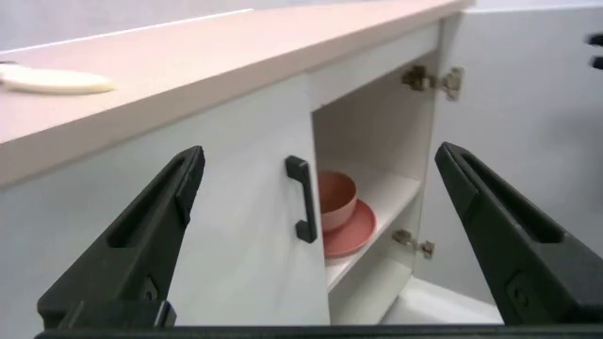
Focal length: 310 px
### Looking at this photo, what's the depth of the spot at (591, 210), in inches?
Close to 21.4 in.

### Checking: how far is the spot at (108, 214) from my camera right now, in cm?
Its depth is about 18.3 cm.

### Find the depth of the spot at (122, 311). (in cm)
Estimated at 6.3 cm.

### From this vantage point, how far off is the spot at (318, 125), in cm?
Somewhere near 82.8 cm.

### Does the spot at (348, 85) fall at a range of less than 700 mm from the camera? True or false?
True.

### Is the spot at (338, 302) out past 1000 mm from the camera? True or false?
False.

